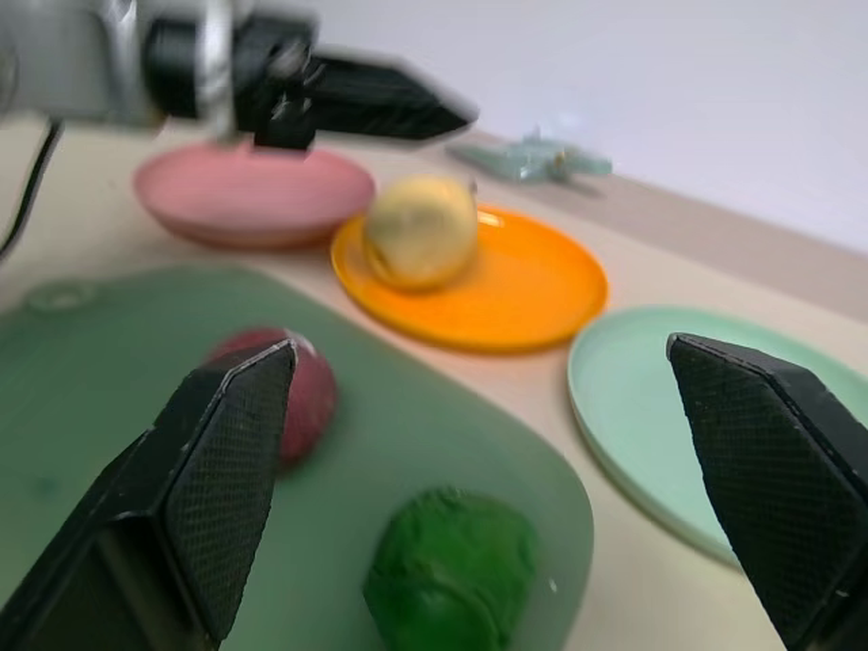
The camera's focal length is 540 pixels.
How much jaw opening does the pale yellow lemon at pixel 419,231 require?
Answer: Close to 7 cm.
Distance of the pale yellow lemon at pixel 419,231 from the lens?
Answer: About 33 cm from the camera.
